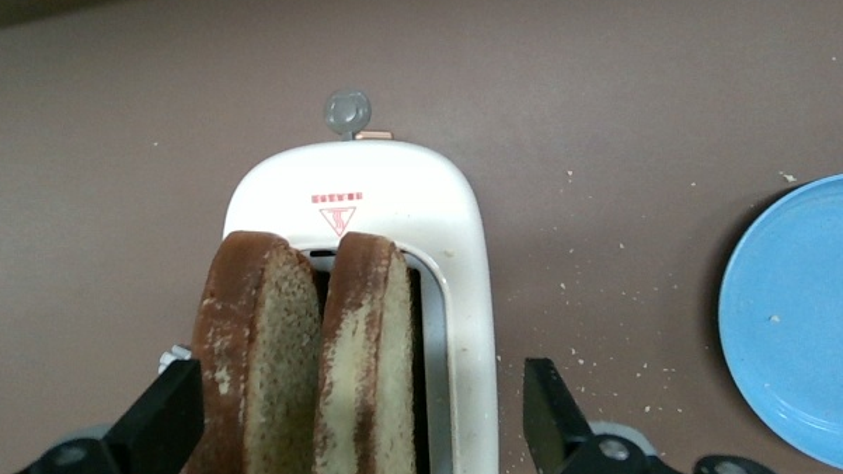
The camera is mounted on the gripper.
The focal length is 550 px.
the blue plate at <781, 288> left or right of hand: right
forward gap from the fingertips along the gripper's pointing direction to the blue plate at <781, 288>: 209 millimetres
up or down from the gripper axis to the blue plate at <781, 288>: down
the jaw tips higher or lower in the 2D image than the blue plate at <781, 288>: lower
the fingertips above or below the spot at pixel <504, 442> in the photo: above
